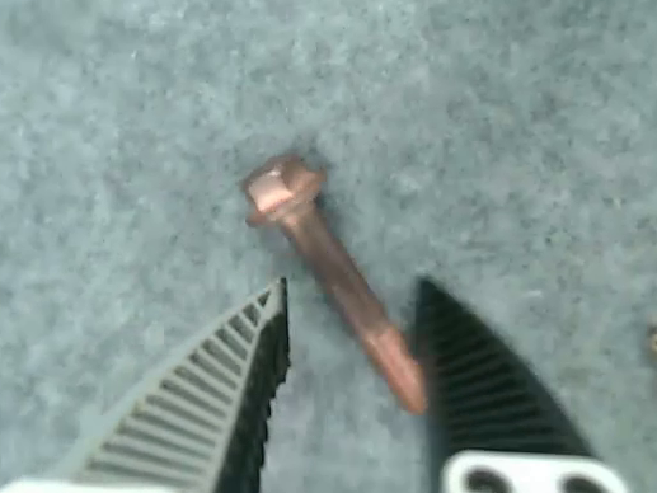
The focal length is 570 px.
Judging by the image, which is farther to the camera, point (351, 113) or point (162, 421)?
point (351, 113)

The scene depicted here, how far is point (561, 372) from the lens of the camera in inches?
5.83

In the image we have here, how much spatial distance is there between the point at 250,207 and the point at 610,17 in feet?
0.326

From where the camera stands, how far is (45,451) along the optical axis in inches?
5.56

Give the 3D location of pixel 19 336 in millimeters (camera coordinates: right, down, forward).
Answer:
(-72, 21, 138)

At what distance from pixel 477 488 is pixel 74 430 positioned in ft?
0.343

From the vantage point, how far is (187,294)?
0.139 metres

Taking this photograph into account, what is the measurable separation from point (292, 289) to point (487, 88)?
68 mm

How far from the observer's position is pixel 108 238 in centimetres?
13.6

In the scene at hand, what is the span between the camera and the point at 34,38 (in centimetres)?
12.9

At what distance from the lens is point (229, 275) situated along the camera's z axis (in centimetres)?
13.9

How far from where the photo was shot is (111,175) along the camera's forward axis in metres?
0.134

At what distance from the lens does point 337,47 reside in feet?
0.440

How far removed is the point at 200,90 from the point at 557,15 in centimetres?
8.8

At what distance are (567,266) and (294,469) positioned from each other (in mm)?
86

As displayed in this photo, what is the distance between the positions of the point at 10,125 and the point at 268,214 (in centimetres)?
6.1

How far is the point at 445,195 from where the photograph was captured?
0.140 metres

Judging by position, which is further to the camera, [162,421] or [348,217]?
[348,217]

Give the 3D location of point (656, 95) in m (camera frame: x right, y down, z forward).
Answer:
(0.082, -0.038, 0.141)

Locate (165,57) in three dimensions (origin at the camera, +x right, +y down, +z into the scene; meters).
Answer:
(-0.037, -0.043, 0.132)
